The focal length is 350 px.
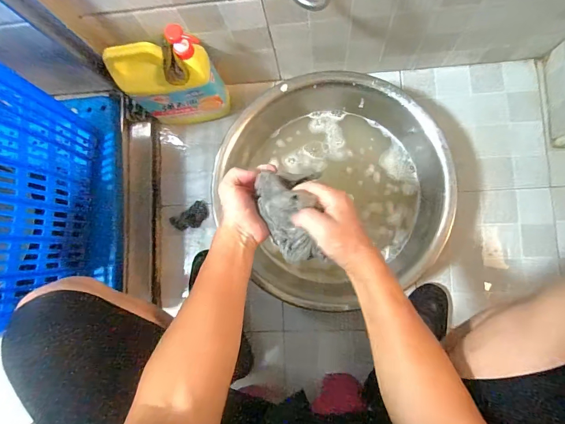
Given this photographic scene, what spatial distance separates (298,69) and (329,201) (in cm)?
46.2

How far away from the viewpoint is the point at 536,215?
2.556 ft

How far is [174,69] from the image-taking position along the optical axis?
0.63 metres

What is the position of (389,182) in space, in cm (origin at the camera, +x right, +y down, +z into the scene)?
(23.3, -6.4, 75.7)

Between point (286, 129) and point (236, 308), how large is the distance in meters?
0.48

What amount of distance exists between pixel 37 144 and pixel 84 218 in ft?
0.50

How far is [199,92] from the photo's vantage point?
703mm

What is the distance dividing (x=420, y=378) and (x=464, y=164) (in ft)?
1.91

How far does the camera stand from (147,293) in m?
0.83

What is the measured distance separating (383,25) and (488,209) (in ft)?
1.51

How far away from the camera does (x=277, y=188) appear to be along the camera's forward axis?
1.519 feet

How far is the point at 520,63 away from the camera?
0.80 metres

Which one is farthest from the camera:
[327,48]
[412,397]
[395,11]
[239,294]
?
[327,48]

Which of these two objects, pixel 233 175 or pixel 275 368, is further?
pixel 275 368

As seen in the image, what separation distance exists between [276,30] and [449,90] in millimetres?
442

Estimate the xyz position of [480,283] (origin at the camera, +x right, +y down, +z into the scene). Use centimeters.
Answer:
(42.8, 15.4, 75.2)

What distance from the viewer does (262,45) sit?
714mm

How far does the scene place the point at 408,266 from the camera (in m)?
0.66

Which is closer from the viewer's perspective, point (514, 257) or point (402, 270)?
point (402, 270)

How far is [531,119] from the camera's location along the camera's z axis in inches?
30.84

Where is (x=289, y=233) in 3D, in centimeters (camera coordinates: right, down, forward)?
(1.0, 3.1, 50.4)

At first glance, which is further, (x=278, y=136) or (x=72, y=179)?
(x=278, y=136)

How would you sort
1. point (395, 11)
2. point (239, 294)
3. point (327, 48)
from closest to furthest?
point (239, 294) → point (395, 11) → point (327, 48)
